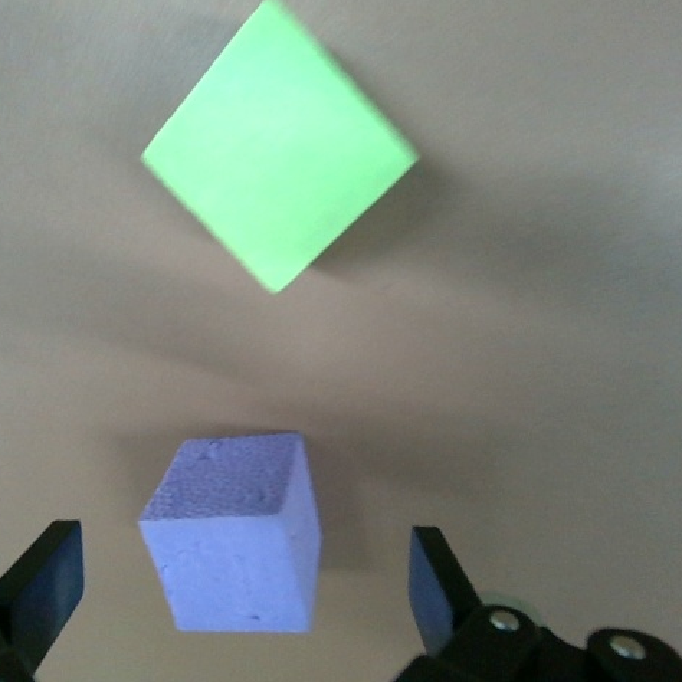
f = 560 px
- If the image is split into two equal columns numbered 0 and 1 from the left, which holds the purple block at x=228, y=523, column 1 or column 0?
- Column 0.
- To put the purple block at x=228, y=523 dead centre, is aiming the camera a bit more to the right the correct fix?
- No.
